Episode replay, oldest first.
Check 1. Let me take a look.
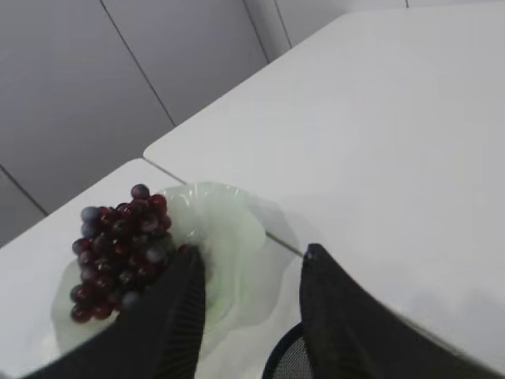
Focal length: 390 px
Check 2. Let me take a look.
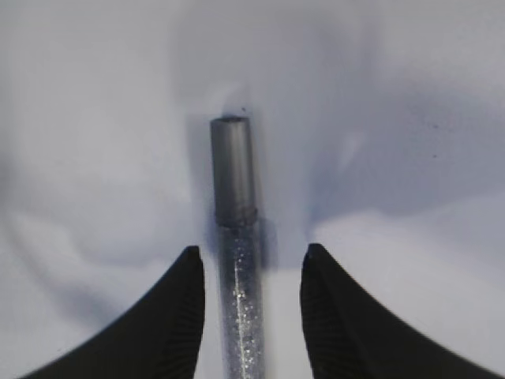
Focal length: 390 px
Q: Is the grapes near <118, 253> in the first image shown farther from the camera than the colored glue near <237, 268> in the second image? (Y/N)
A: Y
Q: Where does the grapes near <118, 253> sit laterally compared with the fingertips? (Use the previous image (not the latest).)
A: left 11.9 cm
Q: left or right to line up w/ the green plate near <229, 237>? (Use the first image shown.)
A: left
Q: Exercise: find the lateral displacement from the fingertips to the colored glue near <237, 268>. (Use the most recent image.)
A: left 0.4 cm
